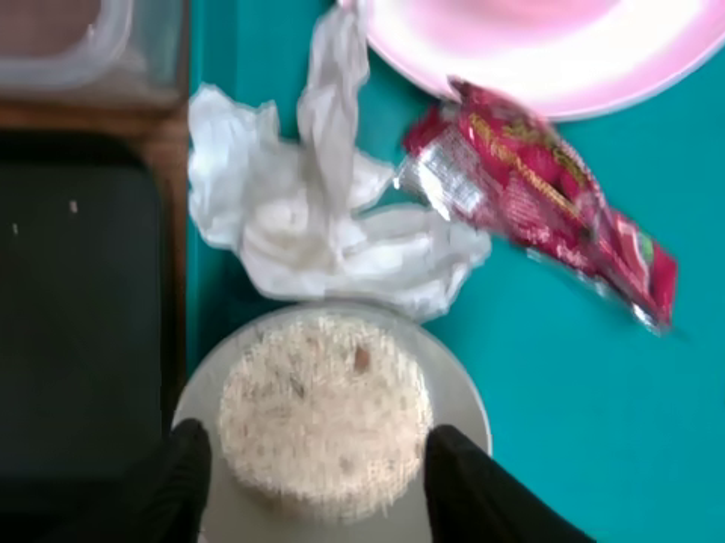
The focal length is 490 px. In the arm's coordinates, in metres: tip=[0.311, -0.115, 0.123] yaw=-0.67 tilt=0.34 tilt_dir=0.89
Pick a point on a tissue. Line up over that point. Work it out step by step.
Tissue: pixel (283, 196)
Spot straight below the gripper: (317, 320)
Gap right in the picture ~ -0.013 m
Gap up in the picture ~ 0.051 m
Picture right, in the arm's axes = (cos(yaw), sin(yaw)) = (cos(-0.67), sin(-0.67)) = (0.784, -0.621)
Picture up, in the arm's axes = (-sin(yaw), cos(yaw)) = (0.621, 0.784)
Move = gap right * picture right + gap up * picture up = -0.013 * (0.784, -0.621) + 0.051 * (0.621, 0.784) = (0.021, 0.048) m
Target = tip + move = (0.311, -0.115) + (0.021, 0.048) = (0.332, -0.067) m
Distance to move = sqrt(0.021**2 + 0.048**2) = 0.052 m
Lined up before moving (within 0.02 m)? 0.052 >= 0.02, so no
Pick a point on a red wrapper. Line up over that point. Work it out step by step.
Red wrapper: pixel (494, 171)
Spot straight below the gripper: (317, 320)
Gap right in the picture ~ 0.070 m
Gap up in the picture ~ 0.063 m
Picture right, in the arm's axes = (cos(yaw), sin(yaw)) = (cos(-0.67), sin(-0.67)) = (0.784, -0.621)
Picture up, in the arm's axes = (-sin(yaw), cos(yaw)) = (0.621, 0.784)
Move = gap right * picture right + gap up * picture up = 0.070 * (0.784, -0.621) + 0.063 * (0.621, 0.784) = (0.094, 0.006) m
Target = tip + move = (0.311, -0.115) + (0.094, 0.006) = (0.405, -0.109) m
Distance to move = sqrt(0.094**2 + 0.006**2) = 0.094 m
Lined up before moving (within 0.02 m)? 0.094 >= 0.02, so no
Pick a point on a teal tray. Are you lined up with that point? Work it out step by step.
Teal tray: pixel (623, 436)
Spot straight below the gripper: (317, 320)
Gap right in the picture ~ 0.146 m
Gap up in the picture ~ -0.058 m
Picture right, in the arm's axes = (cos(yaw), sin(yaw)) = (cos(-0.67), sin(-0.67)) = (0.784, -0.621)
Picture up, in the arm's axes = (-sin(yaw), cos(yaw)) = (0.621, 0.784)
Move = gap right * picture right + gap up * picture up = 0.146 * (0.784, -0.621) + (-0.058) * (0.621, 0.784) = (0.078, -0.136) m
Target = tip + move = (0.311, -0.115) + (0.078, -0.136) = (0.389, -0.251) m
Distance to move = sqrt(0.078**2 + (-0.136)**2) = 0.157 m
Lined up (within 0.02 m)? 0.157 >= 0.02, so no
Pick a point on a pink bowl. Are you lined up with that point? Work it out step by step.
Pink bowl: pixel (582, 58)
Spot straight below the gripper: (317, 320)
Gap right in the picture ~ 0.104 m
Gap up in the picture ~ 0.108 m
Picture right, in the arm's axes = (cos(yaw), sin(yaw)) = (cos(-0.67), sin(-0.67)) = (0.784, -0.621)
Picture up, in the arm's axes = (-sin(yaw), cos(yaw)) = (0.621, 0.784)
Move = gap right * picture right + gap up * picture up = 0.104 * (0.784, -0.621) + 0.108 * (0.621, 0.784) = (0.149, 0.020) m
Target = tip + move = (0.311, -0.115) + (0.149, 0.020) = (0.460, -0.095) m
Distance to move = sqrt(0.149**2 + 0.020**2) = 0.150 m
Lined up (within 0.02 m)? 0.150 >= 0.02, so no
